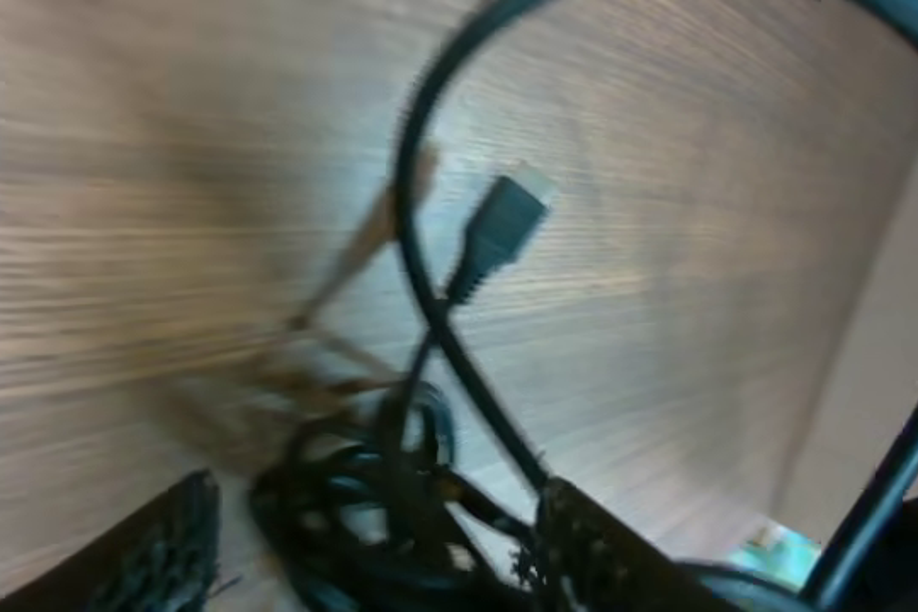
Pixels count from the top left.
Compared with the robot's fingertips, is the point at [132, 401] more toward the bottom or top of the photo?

top

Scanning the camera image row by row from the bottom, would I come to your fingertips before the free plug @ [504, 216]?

yes

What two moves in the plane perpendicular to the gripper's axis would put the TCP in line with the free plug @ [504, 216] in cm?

right 3.8 centimeters and up 2.1 centimeters

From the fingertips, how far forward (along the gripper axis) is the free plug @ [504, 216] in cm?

10.0 centimeters

